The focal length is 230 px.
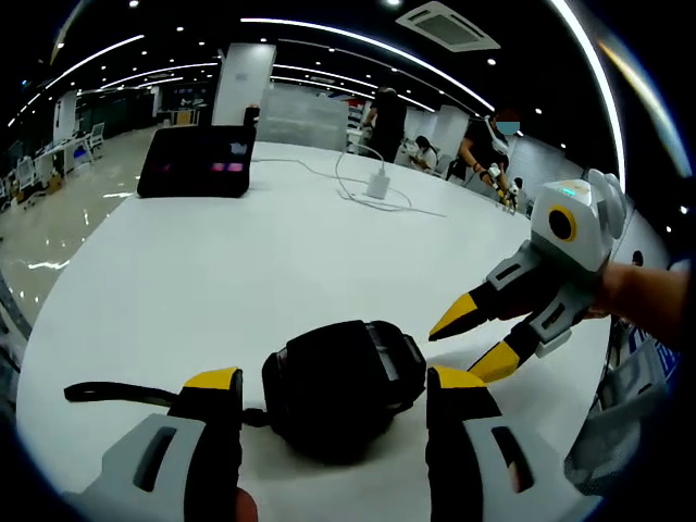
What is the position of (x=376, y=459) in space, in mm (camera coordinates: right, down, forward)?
(25, 138, 117)

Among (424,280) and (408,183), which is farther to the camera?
(408,183)

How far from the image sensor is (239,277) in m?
0.229

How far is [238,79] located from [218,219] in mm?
5217

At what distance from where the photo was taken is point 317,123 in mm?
1002

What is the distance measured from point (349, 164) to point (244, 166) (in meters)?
0.526

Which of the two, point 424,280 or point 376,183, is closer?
point 424,280

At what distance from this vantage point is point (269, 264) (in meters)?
0.258

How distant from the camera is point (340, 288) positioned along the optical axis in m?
0.254

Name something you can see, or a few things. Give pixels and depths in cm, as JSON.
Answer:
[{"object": "case", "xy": [342, 386], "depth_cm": 8.4}]

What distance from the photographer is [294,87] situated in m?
4.495

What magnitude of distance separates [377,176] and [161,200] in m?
0.461

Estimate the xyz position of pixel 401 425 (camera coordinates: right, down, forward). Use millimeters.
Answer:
(47, 125, 142)

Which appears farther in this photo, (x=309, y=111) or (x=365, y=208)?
(x=309, y=111)

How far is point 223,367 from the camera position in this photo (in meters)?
0.149

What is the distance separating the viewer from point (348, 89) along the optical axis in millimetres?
4883

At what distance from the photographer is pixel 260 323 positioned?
0.192 meters

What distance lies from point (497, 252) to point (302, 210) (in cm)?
48.0
